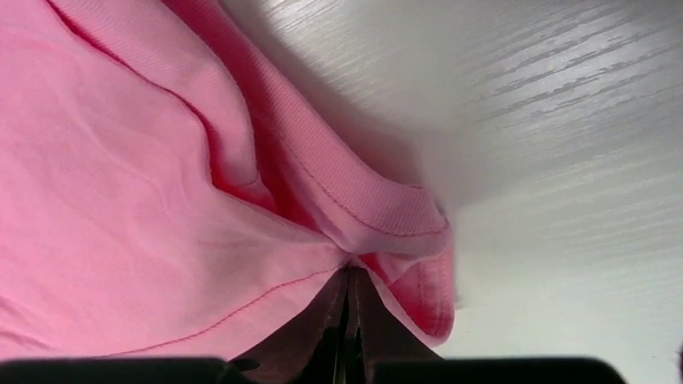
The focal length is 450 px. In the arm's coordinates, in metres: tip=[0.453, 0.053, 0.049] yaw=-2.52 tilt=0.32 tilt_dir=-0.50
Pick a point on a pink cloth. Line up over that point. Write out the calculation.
Pink cloth: pixel (184, 204)
Going straight down, the gripper lands at: (360, 243)
Gap right in the picture ≈ -0.051 m
Gap up in the picture ≈ 0.027 m
Picture right, in the arm's axes = (cos(yaw), sin(yaw)) = (cos(-2.52), sin(-2.52)) = (-0.813, -0.582)
Picture up, in the arm's axes = (-sin(yaw), cos(yaw)) = (0.582, -0.813)
Move = gap right × picture right + gap up × picture up = -0.051 × (-0.813, -0.582) + 0.027 × (0.582, -0.813) = (0.057, 0.008) m
Goal = tip + move = (0.453, 0.053) + (0.057, 0.008) = (0.510, 0.061) m
Length of the move = √(0.057² + 0.008²) = 0.058 m
Already lined up (within 0.02 m)? 0.058 ≥ 0.02, so no
